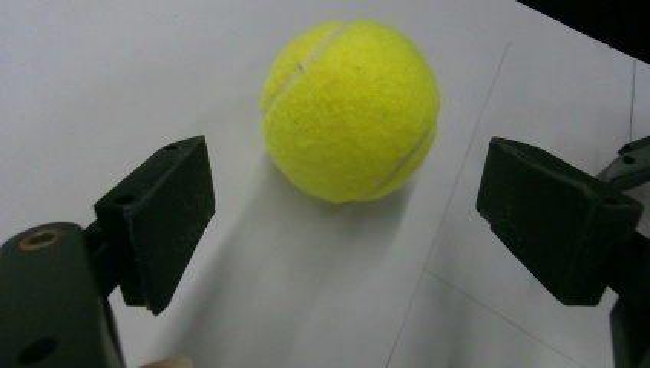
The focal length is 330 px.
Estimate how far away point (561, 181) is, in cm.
7.0
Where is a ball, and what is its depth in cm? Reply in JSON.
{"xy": [350, 112], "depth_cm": 9.8}
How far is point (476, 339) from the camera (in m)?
0.133
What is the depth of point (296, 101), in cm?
10.2
